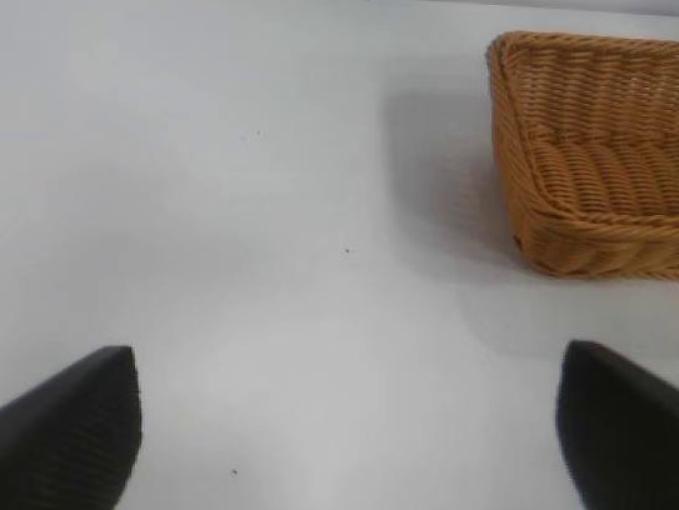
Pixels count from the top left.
Input: How far into the scene is the surface at (1, 33), counting from the camera?
a: 425.5 cm
b: 113.3 cm
c: 58.4 cm
d: 219.5 cm
Output: c: 58.4 cm
Input: closer one? the surface at (472, 86) / the surface at (577, 38)
a: the surface at (577, 38)
b: the surface at (472, 86)
Output: a: the surface at (577, 38)
Input: What's the camera's distance to the surface at (249, 506)?
a: 35.1 cm
b: 57.2 cm
Output: a: 35.1 cm
Input: Depth of the surface at (328, 445) from the viewer?
a: 19.6 cm
b: 71.1 cm
c: 37.3 cm
d: 135.4 cm
Output: c: 37.3 cm
Input: What's the distance to the surface at (677, 370) from the camera position?
a: 41.6 cm
b: 20.6 cm
Output: a: 41.6 cm
Input: Please tell me the depth of the surface at (477, 460) as seen from the camera.
a: 37.3 cm
b: 19.3 cm
Output: a: 37.3 cm
Input: Compute the norm of the vector from the surface at (249, 506) to the surface at (472, 86).
a: 89.6 cm
b: 18.7 cm
c: 41.0 cm
Output: c: 41.0 cm
